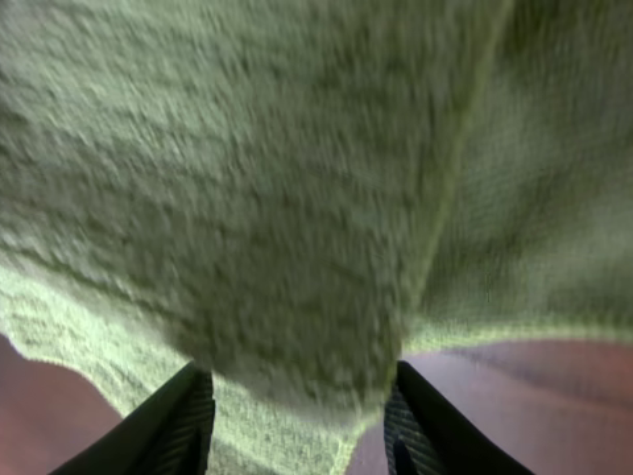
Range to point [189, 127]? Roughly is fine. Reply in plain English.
Around 9 cm.
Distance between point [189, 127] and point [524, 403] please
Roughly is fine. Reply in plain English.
They're about 11 cm apart.
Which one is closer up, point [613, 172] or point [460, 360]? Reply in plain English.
I'd say point [613, 172].
